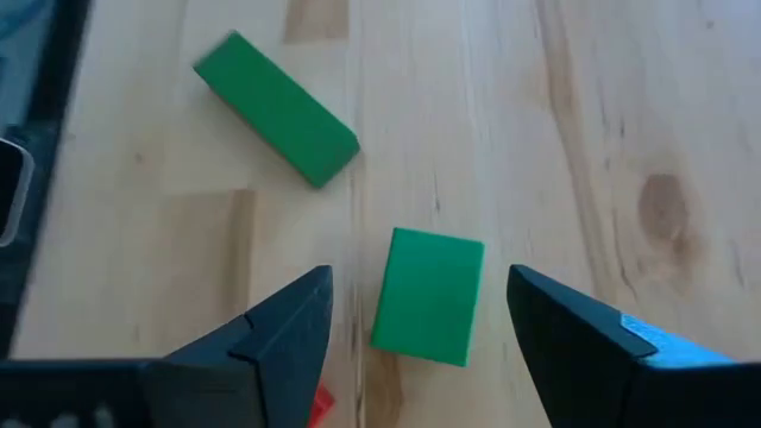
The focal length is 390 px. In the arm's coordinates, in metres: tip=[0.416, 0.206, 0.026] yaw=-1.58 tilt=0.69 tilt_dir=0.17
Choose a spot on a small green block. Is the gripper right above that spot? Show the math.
Small green block: at (428, 295)
Going straight down, the gripper lands at: (427, 286)
Gap right in the image ≈ 0.001 m
Gap up in the image ≈ -0.003 m
Image right, in the arm's axes = (cos(yaw), sin(yaw)) = (cos(-1.58), sin(-1.58)) = (-0.009, -1.000)
Image up, in the arm's axes = (-sin(yaw), cos(yaw)) = (1.000, -0.009)
Move = gap right · image right + gap up · image up = 0.001 · (-0.009, -1.000) + (-0.003) · (1.000, -0.009) = (-0.003, -0.001) m
New position = tip + move = (0.416, 0.206) + (-0.003, -0.001) = (0.413, 0.205) m
Length of the move = √((-0.003)² + (-0.001)²) = 0.003 m
Lined up (within 0.02 m)? 0.003 < 0.02, so yes
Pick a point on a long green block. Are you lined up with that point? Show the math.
Long green block: at (277, 93)
Going straight down, the gripper lands at: (427, 286)
Gap right in the image ≈ -0.058 m
Gap up in the image ≈ 0.077 m
Image right, in the arm's axes = (cos(yaw), sin(yaw)) = (cos(-1.58), sin(-1.58)) = (-0.009, -1.000)
Image up, in the arm's axes = (-sin(yaw), cos(yaw)) = (1.000, -0.009)
Move = gap right · image right + gap up · image up = -0.058 · (-0.009, -1.000) + 0.077 · (1.000, -0.009) = (0.078, 0.057) m
New position = tip + move = (0.416, 0.206) + (0.078, 0.057) = (0.494, 0.263) m
Length of the move = √(0.078² + 0.057²) = 0.097 m
Lined up (within 0.02 m)? 0.097 ≥ 0.02, so no
